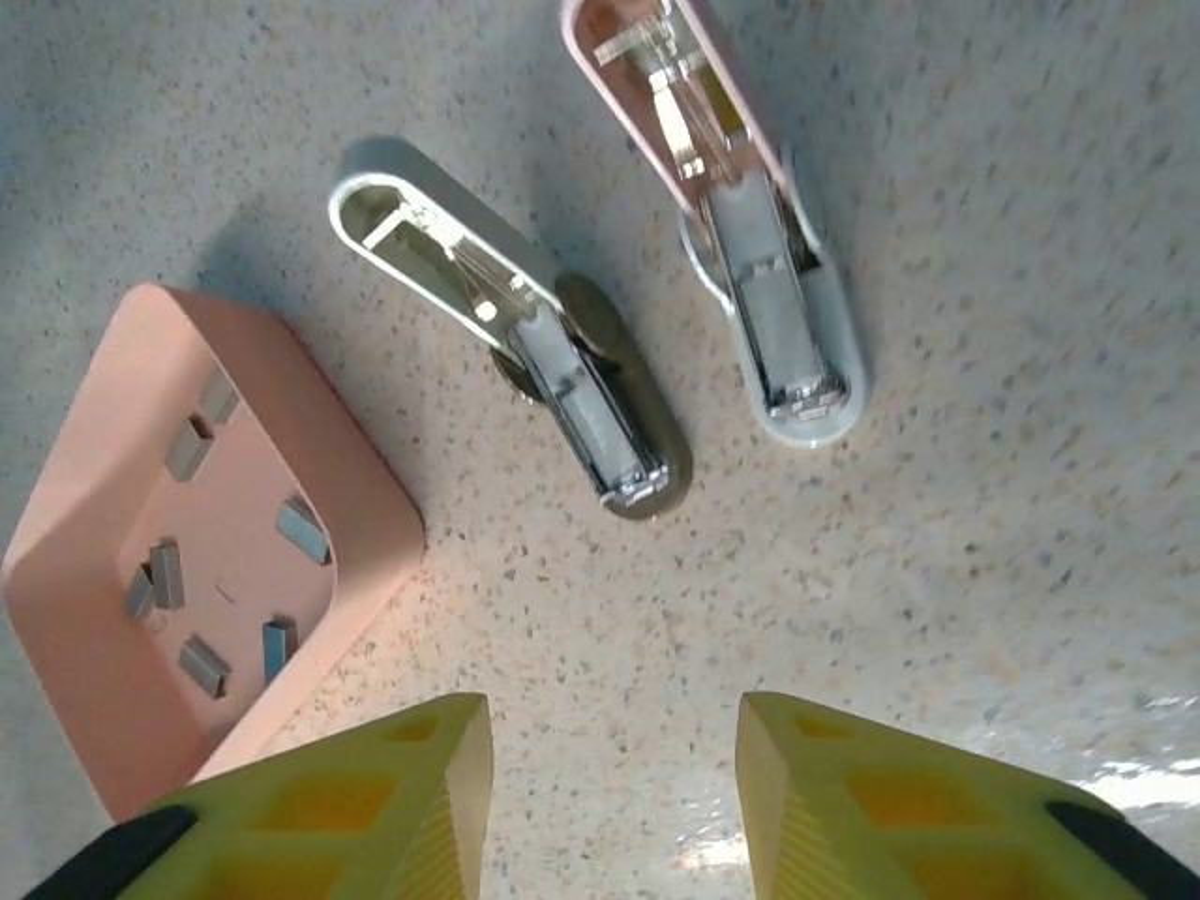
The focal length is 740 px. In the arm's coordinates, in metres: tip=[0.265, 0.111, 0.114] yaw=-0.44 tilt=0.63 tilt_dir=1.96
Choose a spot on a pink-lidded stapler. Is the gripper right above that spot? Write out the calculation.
Pink-lidded stapler: at (651, 55)
Going straight down, the gripper lands at: (806, 575)
Gap right in the image ~ -0.014 m
Gap up in the image ~ 0.106 m
Image right, in the arm's axes = (cos(yaw), sin(yaw)) = (cos(-0.44), sin(-0.44)) = (0.905, -0.426)
Image up, in the arm's axes = (-sin(yaw), cos(yaw)) = (0.426, 0.905)
Move = gap right * image right + gap up * image up = -0.014 * (0.905, -0.426) + 0.106 * (0.426, 0.905) = (0.032, 0.102) m
Goal = tip + move = (0.265, 0.111) + (0.032, 0.102) = (0.297, 0.213) m
Distance to move = sqrt(0.032**2 + 0.102**2) = 0.107 m
Lined up (within 0.02 m)? 0.107 >= 0.02, so no
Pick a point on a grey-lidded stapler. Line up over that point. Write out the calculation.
Grey-lidded stapler: at (555, 336)
Going straight down, the gripper lands at: (806, 575)
Gap right in the image ~ -0.057 m
Gap up in the image ~ 0.060 m
Image right, in the arm's axes = (cos(yaw), sin(yaw)) = (cos(-0.44), sin(-0.44)) = (0.905, -0.426)
Image up, in the arm's axes = (-sin(yaw), cos(yaw)) = (0.426, 0.905)
Move = gap right * image right + gap up * image up = -0.057 * (0.905, -0.426) + 0.060 * (0.426, 0.905) = (-0.026, 0.079) m
Goal = tip + move = (0.265, 0.111) + (-0.026, 0.079) = (0.239, 0.190) m
Distance to move = sqrt((-0.026)**2 + 0.079**2) = 0.083 m
Already lined up (within 0.02 m)? 0.083 >= 0.02, so no
